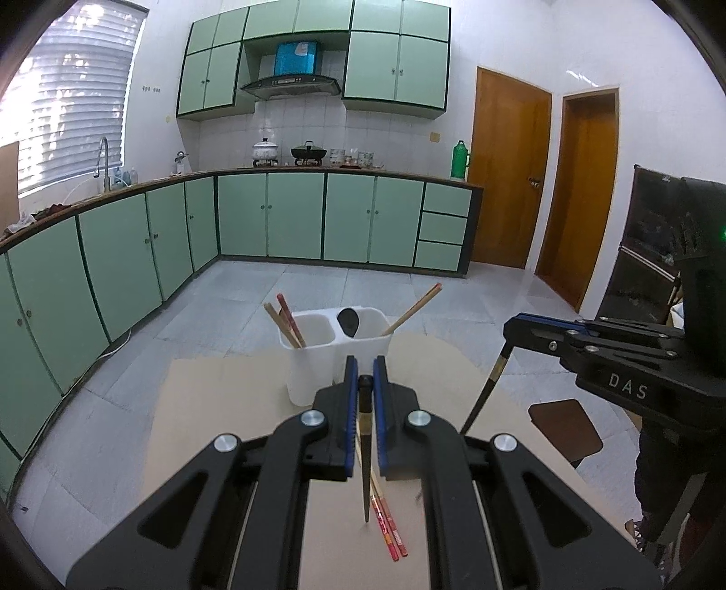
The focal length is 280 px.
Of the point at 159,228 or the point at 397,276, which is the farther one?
the point at 397,276

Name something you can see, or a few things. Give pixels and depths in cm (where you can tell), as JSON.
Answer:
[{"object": "beige table", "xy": [218, 408], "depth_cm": 34.7}, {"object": "black chopstick", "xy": [365, 472]}]

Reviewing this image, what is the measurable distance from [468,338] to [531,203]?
193.0 cm

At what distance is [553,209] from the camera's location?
2280 mm

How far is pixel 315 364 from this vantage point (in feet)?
1.10

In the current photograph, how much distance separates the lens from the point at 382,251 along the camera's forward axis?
215.6 cm

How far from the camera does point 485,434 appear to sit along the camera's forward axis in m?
0.35

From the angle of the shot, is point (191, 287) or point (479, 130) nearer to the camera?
point (191, 287)

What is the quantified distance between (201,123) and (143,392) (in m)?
2.61

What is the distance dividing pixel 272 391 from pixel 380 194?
1.81 meters

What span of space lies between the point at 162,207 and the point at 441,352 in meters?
1.70

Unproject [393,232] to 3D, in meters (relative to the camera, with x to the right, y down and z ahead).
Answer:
(0.215, -0.496, 2.075)

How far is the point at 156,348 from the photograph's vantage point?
1111 millimetres

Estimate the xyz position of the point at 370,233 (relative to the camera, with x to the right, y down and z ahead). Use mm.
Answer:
(39, -487, 2091)

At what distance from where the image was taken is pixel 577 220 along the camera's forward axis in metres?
2.01

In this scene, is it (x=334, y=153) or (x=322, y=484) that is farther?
(x=334, y=153)

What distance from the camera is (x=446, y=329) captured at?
60.64 inches

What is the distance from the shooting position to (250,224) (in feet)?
6.81
